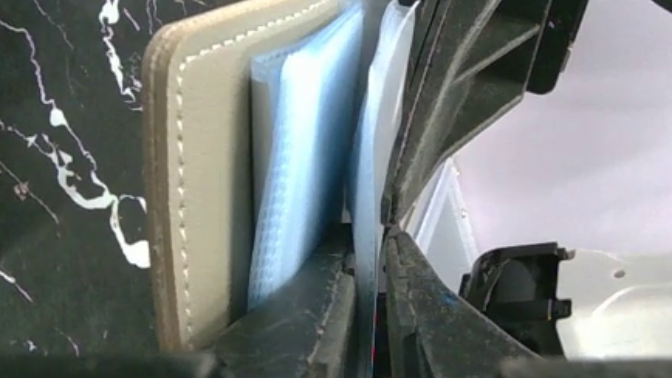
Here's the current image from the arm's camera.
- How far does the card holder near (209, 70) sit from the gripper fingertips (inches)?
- I estimate 3.0 inches.
